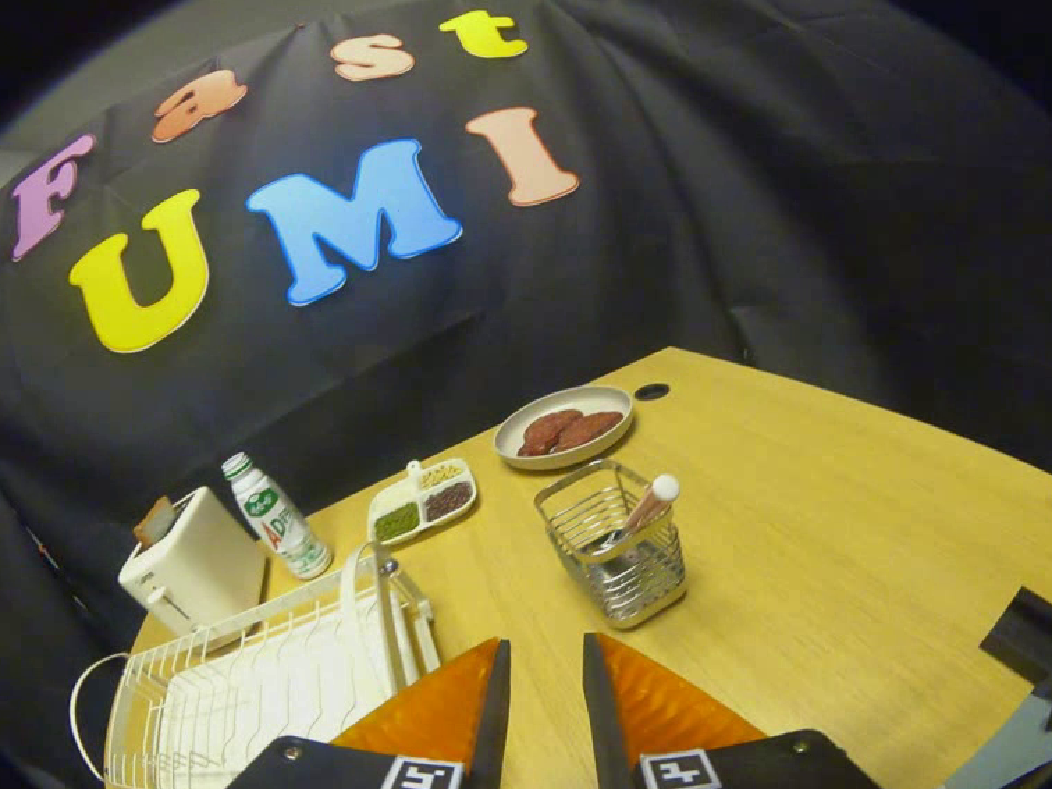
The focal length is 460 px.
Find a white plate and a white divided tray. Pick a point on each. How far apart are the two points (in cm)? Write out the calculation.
White plate: at (592, 398), depth: about 64.9 cm
White divided tray: at (405, 491), depth: about 61.9 cm
Gap in the image plane: about 30.5 cm
Depth gap = 64.9 - 61.9 = 3.0 cm
Distance = sqrt(gap in the image plane^2 + depth gap^2) = sqrt(30.5^2 + 3.0^2) = 30.6 cm
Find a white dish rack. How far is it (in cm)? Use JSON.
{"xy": [288, 670], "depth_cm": 35.6}
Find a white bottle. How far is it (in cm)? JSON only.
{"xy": [263, 503], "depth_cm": 45.6}
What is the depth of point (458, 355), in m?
0.833
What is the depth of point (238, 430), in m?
0.687
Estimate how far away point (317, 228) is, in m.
0.646
